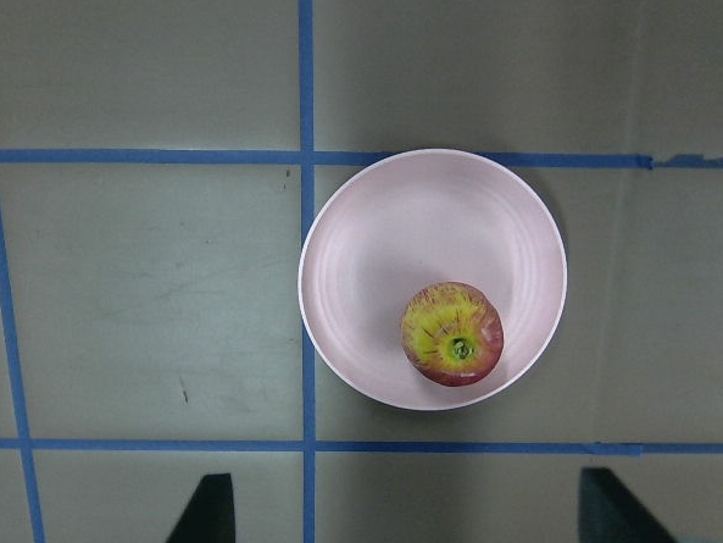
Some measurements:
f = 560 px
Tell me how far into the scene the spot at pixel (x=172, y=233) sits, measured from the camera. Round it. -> 44 centimeters
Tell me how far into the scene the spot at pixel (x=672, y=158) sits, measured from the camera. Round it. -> 42 centimeters
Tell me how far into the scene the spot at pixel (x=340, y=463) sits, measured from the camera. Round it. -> 48 centimeters
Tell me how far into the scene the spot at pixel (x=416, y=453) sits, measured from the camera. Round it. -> 48 centimeters
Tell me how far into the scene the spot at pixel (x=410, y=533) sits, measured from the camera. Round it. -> 50 centimeters
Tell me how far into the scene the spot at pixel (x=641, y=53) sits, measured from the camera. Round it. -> 40 centimeters
